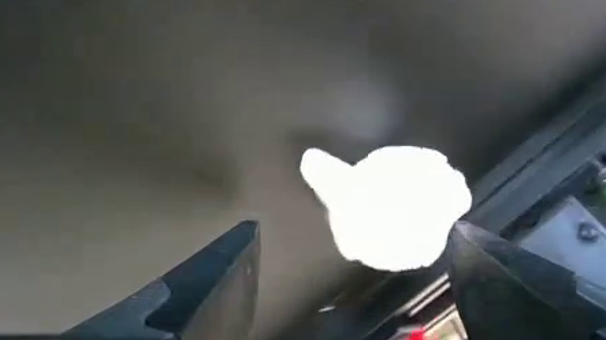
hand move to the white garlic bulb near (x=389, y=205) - 0.008 m right, 0.003 m up and 0.019 m forward.
